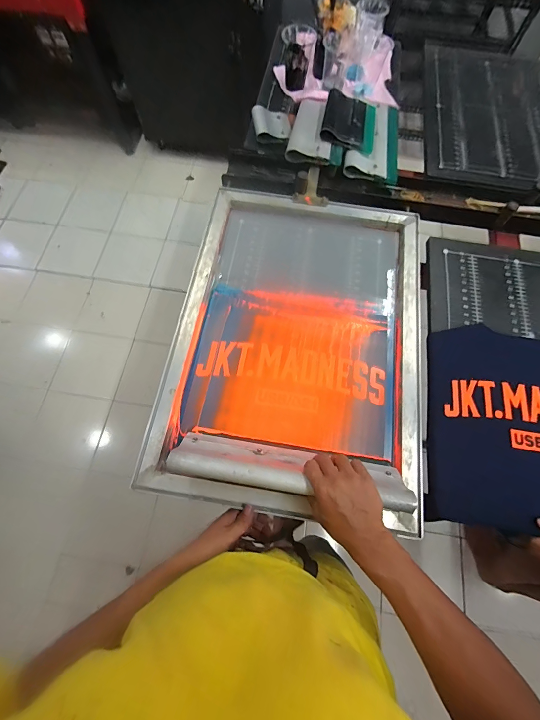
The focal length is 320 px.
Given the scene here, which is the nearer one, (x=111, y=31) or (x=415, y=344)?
(x=415, y=344)

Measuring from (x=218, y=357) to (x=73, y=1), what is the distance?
1685 mm

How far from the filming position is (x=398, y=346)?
2.037ft

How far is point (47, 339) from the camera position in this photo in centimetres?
148.4

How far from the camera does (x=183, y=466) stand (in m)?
0.444

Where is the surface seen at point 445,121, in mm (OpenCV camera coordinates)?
(482, -656, 885)

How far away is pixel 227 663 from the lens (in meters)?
0.242

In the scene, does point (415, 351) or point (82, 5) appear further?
point (82, 5)

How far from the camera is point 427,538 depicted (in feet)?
4.006

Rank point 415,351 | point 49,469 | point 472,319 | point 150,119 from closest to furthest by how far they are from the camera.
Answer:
point 415,351 → point 472,319 → point 49,469 → point 150,119

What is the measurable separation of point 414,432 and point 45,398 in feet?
4.785

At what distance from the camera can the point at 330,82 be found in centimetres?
88.0

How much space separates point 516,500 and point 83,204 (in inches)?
85.11

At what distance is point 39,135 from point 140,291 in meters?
1.216

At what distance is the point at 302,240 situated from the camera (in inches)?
28.93

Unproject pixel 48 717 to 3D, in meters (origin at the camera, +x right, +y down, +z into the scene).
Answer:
(-0.139, 0.224, 0.202)

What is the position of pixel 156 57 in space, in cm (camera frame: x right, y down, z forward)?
(-51.6, -137.0, 145.7)

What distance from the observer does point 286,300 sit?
2.208 feet

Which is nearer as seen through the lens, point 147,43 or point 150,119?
point 147,43

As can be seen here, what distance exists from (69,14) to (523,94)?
1697mm

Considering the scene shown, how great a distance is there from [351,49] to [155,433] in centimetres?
117.0

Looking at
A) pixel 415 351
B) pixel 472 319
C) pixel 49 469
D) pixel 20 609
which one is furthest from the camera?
pixel 49 469

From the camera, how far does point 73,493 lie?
1243mm
